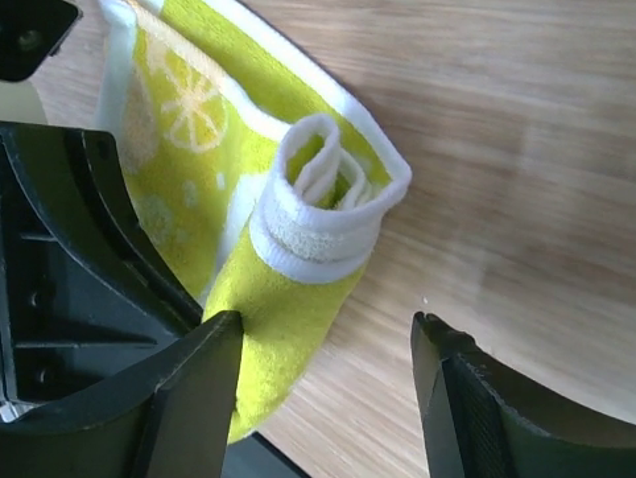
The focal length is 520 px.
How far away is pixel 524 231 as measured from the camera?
0.132 meters

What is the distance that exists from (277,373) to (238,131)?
86 mm

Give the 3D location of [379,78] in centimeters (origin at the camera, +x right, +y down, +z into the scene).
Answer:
(1.8, -4.6, 14.9)

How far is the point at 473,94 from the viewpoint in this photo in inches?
5.11

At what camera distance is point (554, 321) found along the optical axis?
135mm

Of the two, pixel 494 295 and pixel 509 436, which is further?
pixel 494 295

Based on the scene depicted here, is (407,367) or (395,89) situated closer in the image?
(395,89)

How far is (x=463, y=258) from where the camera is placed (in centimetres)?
14.9

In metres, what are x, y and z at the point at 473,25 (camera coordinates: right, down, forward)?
(0.037, -0.051, 0.123)

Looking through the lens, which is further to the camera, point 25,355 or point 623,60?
point 25,355

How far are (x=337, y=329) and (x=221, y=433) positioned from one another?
0.296ft

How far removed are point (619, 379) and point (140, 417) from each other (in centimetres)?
11.5

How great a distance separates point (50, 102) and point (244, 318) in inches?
10.88

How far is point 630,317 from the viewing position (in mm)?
119

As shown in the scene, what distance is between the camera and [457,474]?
0.320ft

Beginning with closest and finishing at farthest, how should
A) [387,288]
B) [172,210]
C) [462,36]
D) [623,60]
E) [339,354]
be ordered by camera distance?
[623,60]
[462,36]
[387,288]
[339,354]
[172,210]

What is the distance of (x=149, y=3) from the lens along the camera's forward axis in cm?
20.4

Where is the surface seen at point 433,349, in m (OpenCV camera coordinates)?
(0.028, 0.026, 0.122)

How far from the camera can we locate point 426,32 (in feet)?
0.437

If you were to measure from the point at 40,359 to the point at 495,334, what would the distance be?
163 millimetres

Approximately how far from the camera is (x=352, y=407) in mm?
219

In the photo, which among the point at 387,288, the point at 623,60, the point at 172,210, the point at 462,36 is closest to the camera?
the point at 623,60

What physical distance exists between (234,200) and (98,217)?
0.054 meters
